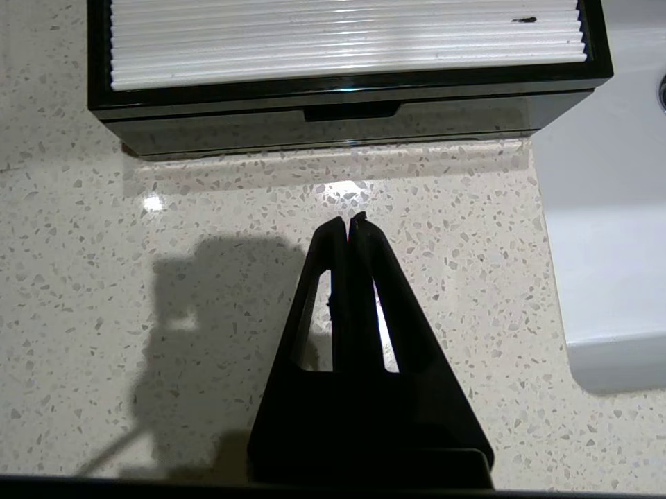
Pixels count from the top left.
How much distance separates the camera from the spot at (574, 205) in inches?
16.1
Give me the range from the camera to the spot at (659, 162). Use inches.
16.8
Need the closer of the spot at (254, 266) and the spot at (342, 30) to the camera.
spot at (342, 30)
